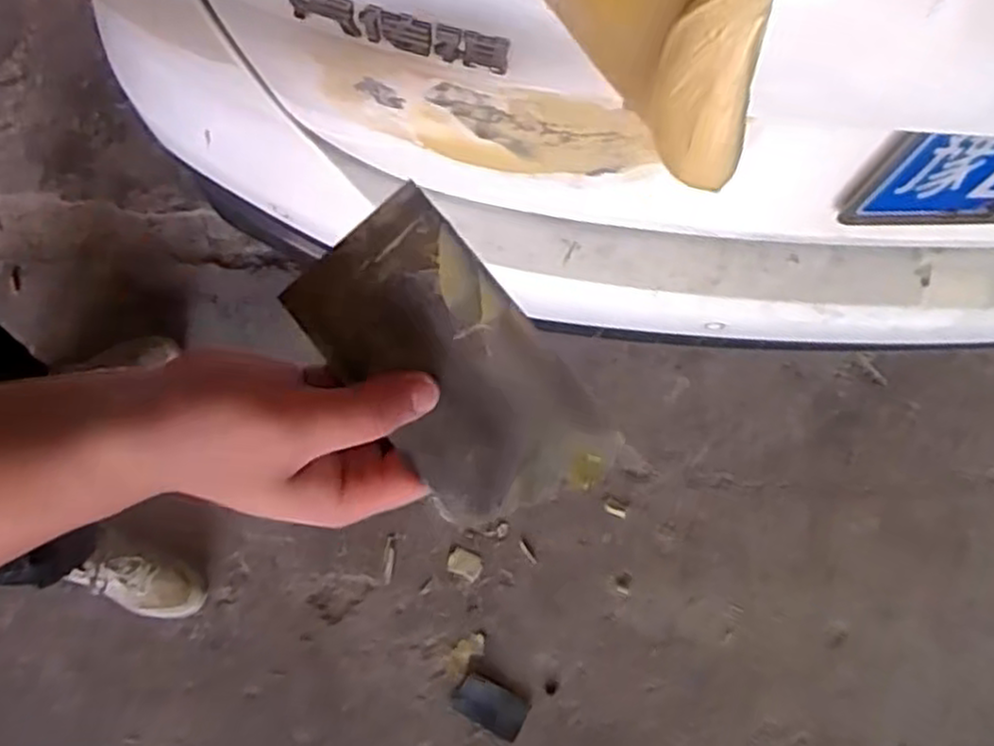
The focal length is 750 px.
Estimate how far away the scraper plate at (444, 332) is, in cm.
30.3
